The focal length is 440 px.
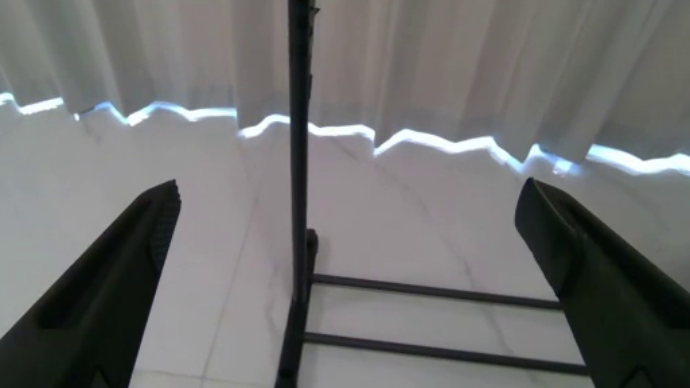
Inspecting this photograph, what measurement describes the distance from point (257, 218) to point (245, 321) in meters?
0.299

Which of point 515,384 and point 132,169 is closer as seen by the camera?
point 515,384

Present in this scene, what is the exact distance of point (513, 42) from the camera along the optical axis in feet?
4.023

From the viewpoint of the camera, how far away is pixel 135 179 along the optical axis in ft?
3.796

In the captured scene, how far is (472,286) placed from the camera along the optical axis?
100.5cm

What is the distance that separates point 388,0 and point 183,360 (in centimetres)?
97.7

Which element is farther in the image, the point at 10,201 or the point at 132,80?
the point at 132,80

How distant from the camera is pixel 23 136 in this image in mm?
1246

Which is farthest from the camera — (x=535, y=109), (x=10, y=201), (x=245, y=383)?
(x=535, y=109)

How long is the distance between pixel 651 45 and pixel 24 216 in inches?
65.37

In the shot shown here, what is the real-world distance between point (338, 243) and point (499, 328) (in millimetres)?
400

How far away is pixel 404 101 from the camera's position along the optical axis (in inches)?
52.72

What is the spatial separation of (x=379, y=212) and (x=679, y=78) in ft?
2.920

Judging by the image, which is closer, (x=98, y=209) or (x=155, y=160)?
(x=98, y=209)

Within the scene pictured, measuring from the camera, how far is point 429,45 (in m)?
1.238

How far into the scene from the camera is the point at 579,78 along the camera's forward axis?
1.248 metres

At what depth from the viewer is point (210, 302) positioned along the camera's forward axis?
901 mm

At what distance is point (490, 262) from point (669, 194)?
67.2 cm

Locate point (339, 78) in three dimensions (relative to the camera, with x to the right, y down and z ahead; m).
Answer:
(-0.017, -0.339, 1.300)

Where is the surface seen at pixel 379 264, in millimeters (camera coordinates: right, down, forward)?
(81, 166, 1026)

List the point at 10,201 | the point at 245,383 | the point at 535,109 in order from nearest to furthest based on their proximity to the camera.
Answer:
the point at 245,383 < the point at 10,201 < the point at 535,109

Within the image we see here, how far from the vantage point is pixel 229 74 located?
1311 millimetres

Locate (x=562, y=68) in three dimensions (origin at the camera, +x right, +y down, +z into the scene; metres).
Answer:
(0.573, -0.331, 1.196)
